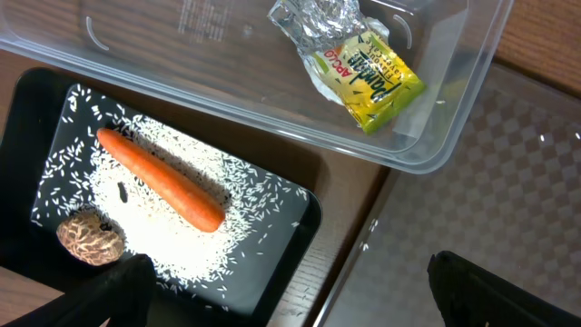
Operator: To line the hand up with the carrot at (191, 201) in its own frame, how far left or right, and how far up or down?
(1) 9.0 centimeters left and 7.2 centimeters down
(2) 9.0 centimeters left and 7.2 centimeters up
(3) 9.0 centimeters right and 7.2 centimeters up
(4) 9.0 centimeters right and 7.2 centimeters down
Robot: 1
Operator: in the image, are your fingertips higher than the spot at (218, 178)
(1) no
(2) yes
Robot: 1
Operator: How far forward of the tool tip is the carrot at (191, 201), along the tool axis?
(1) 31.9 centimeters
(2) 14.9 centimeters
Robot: 2
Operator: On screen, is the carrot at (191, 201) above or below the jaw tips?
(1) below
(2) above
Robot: 2
